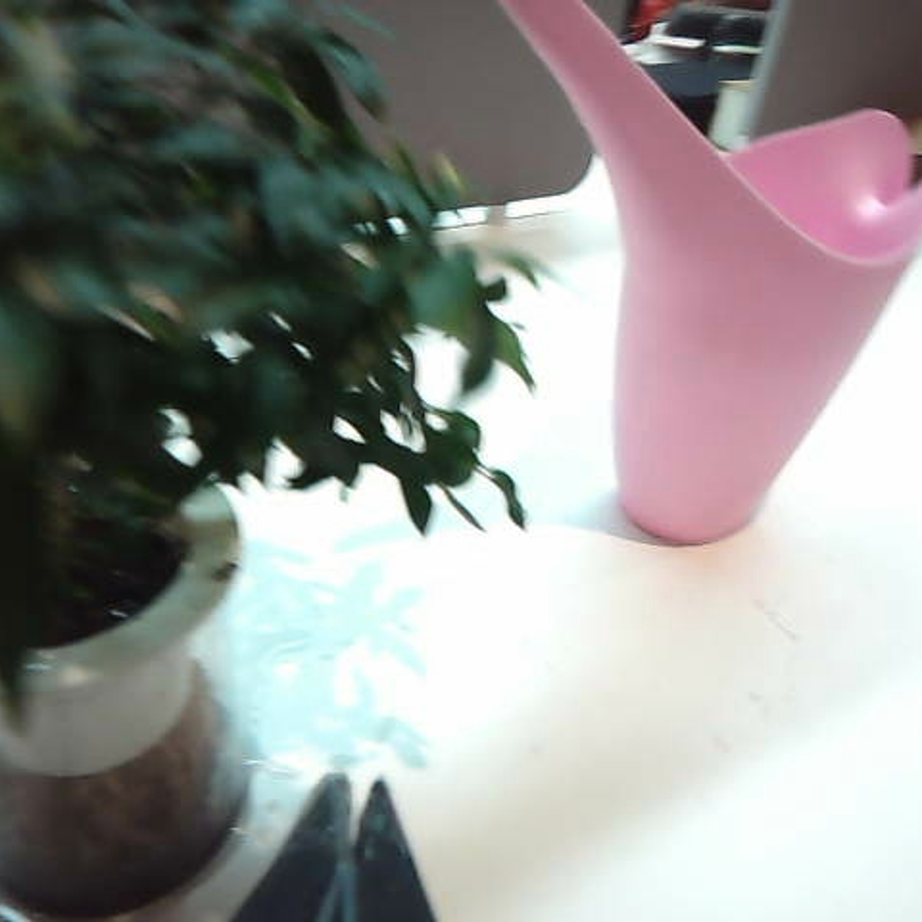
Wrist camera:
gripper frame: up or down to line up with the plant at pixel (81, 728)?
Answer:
down
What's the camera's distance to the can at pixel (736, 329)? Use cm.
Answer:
38.8
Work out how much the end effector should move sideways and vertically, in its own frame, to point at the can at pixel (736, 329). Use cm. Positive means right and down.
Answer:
[13.7, 5.7]
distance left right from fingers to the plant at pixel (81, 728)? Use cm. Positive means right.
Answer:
-10.0
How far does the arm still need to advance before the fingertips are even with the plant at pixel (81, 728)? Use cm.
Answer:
12.5
